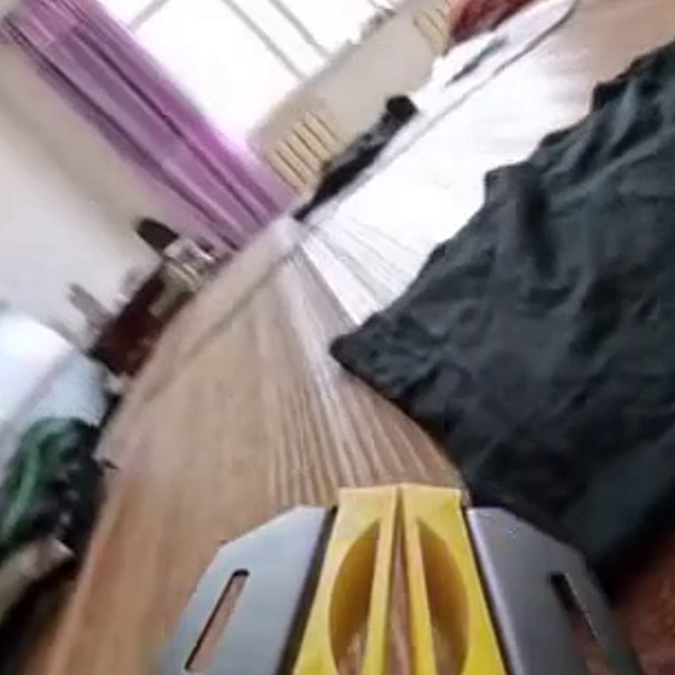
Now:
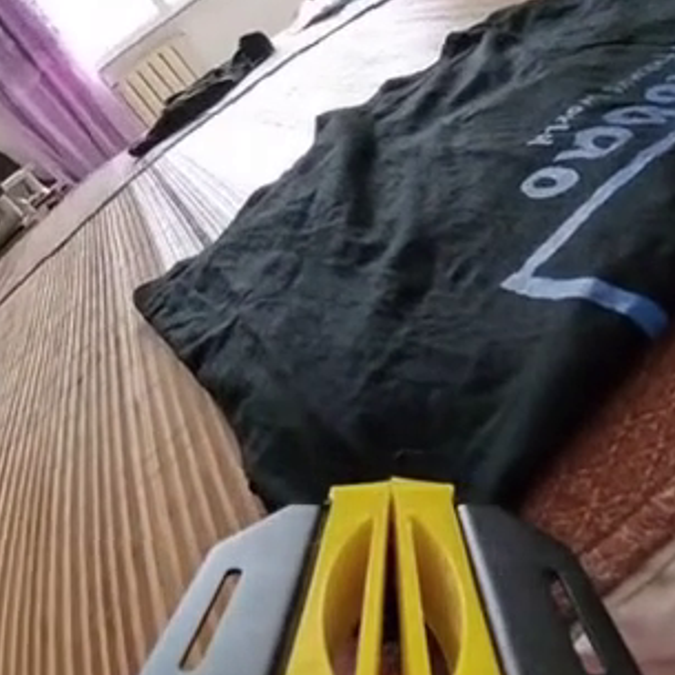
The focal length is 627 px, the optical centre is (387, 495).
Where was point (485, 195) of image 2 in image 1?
[659, 238]
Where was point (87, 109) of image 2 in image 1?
[239, 179]
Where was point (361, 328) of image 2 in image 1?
[559, 361]
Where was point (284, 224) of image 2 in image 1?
[471, 275]
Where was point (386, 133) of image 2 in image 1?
[553, 185]
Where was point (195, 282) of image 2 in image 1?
[391, 330]
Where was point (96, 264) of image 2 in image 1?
[279, 321]
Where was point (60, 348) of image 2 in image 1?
[256, 399]
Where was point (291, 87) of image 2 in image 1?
[445, 146]
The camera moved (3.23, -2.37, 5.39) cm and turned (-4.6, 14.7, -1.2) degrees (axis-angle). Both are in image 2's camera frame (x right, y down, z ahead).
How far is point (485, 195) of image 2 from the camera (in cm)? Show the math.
Same point in image 1: (659, 238)
Lens distortion: too large to triangulate
Estimated depth ≈ 43.0 cm
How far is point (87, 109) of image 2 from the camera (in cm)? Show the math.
Same point in image 1: (239, 179)
Lens distortion: too large to triangulate
Estimated depth ≈ 430.6 cm
